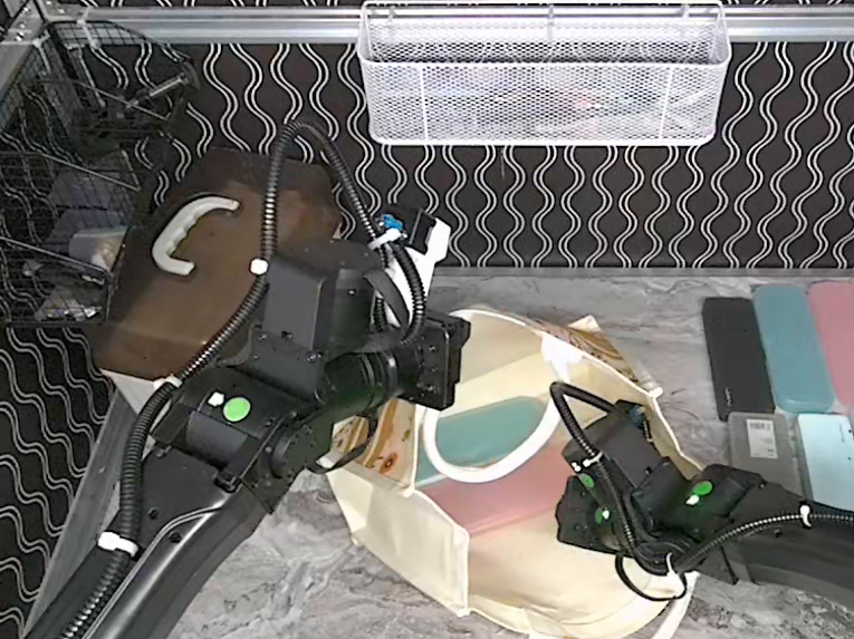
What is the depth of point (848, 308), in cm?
117.8
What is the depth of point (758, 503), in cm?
61.8
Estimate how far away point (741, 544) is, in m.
0.59
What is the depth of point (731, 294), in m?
1.21
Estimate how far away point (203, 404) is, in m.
0.48
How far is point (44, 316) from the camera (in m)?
0.80
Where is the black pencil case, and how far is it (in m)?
(740, 367), 1.119 m
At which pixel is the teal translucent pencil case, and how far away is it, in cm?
(802, 380), 109.0 cm
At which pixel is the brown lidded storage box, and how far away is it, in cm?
(210, 226), 101.1 cm
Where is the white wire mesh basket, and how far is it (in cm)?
(423, 71), 86.4 cm
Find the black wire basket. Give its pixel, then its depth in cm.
(41, 202), 94.5 cm
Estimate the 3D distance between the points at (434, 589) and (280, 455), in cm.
31.1
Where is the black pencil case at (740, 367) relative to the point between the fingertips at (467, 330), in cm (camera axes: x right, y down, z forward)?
34.5, 3.5, 40.1
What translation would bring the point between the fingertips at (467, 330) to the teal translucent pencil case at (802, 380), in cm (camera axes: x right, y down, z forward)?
41.7, 5.2, 37.1
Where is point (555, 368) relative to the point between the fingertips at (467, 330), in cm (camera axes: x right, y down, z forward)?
7.6, 3.3, -0.8
